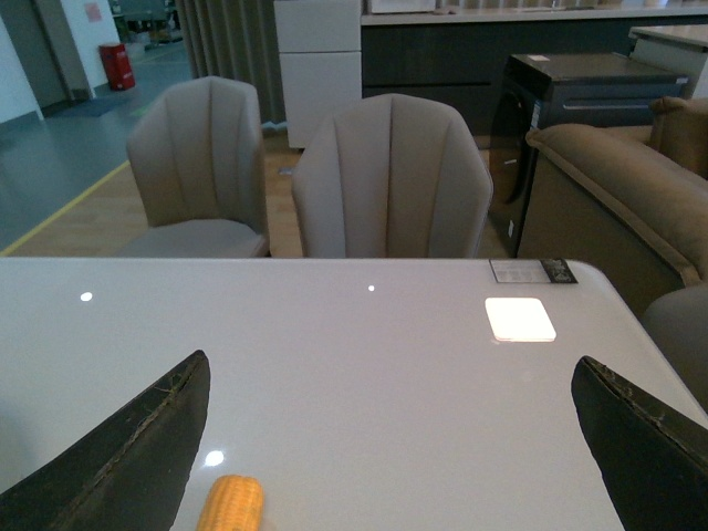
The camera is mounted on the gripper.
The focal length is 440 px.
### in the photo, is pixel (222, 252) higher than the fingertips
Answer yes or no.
Yes

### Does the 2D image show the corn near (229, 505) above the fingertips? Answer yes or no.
No

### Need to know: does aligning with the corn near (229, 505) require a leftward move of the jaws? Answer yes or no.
Yes

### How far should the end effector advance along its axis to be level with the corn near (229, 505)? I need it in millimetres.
About 145 millimetres

